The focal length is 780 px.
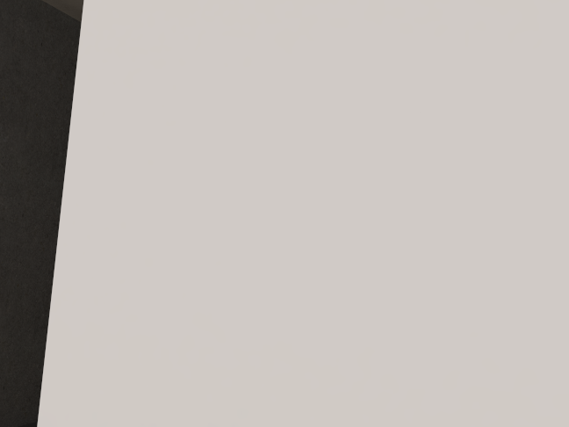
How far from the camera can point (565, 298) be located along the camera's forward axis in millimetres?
1435

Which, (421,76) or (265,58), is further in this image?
(265,58)

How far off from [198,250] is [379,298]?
41 centimetres

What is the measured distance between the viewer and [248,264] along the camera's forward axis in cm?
163

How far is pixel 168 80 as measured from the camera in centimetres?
173

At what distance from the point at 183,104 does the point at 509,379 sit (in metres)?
0.88

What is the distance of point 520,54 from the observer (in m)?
1.50

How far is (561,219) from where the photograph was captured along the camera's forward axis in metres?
1.45

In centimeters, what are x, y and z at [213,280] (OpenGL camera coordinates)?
(-15, -14, -165)

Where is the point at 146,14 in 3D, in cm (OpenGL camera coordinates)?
(-31, 45, -176)

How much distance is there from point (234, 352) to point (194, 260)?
0.71 ft

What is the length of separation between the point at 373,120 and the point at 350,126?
0.16ft

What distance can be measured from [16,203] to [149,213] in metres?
2.98

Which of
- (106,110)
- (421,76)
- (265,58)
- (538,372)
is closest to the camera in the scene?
(538,372)

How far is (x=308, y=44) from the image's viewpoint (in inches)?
64.2

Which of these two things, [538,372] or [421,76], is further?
[421,76]

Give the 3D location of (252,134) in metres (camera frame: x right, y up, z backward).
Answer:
(-0.07, 0.17, -1.65)

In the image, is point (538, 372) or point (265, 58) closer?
point (538, 372)

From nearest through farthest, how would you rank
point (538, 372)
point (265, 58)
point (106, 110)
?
point (538, 372)
point (265, 58)
point (106, 110)

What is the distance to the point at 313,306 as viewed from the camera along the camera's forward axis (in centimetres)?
158

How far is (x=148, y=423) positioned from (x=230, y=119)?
0.68m

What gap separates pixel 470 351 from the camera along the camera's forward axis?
4.85 ft

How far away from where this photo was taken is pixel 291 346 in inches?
62.6
